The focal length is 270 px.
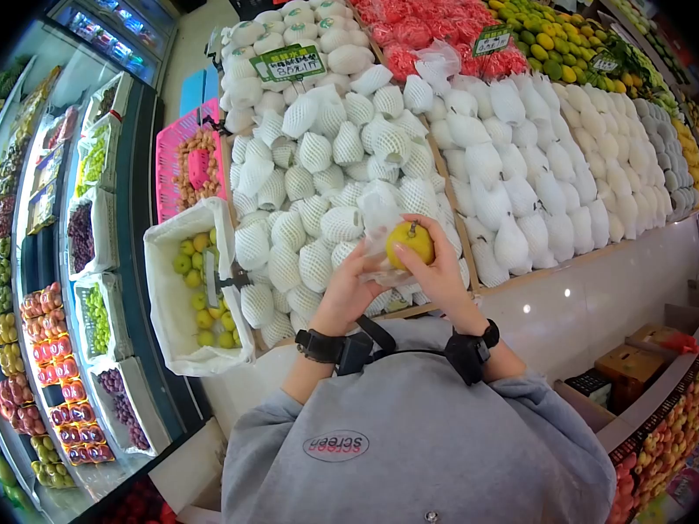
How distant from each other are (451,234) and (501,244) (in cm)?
12.6

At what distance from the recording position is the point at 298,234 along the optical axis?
610 mm

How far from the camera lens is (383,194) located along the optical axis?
1.682 feet

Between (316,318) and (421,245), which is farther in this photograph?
(316,318)

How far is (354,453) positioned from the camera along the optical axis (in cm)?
18.7

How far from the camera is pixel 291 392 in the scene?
1.101 ft

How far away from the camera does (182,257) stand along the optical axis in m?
0.752

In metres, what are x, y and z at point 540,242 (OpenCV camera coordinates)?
(0.463, -0.058, 0.532)

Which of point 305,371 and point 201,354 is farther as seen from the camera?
point 201,354

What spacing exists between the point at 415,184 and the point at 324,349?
362mm

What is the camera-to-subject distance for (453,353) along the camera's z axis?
0.917 feet

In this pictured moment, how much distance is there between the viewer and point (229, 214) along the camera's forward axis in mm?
652

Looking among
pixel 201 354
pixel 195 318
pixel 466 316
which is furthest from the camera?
pixel 195 318

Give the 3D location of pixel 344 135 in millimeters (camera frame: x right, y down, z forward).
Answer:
(-12, -303, 590)

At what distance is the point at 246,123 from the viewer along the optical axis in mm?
672

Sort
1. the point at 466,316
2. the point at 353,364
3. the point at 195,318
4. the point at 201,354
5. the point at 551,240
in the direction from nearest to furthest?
the point at 466,316, the point at 353,364, the point at 551,240, the point at 201,354, the point at 195,318

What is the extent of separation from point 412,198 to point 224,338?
675 mm

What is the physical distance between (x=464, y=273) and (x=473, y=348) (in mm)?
354

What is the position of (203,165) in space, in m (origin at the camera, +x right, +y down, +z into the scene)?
(-0.496, -0.341, 0.781)

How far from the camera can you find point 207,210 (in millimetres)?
655

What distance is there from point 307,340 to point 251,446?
0.535 ft

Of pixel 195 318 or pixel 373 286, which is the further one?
pixel 195 318

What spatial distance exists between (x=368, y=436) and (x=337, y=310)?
0.587 ft
